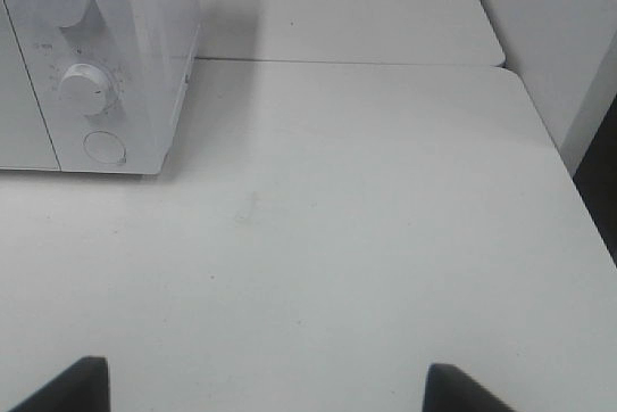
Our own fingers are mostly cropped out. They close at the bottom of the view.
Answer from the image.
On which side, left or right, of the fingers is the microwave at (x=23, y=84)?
Left.
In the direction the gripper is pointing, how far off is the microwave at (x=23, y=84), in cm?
Approx. 38 cm.
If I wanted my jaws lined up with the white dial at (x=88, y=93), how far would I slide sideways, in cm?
14 cm to the left.
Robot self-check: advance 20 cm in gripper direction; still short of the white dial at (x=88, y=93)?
Yes.
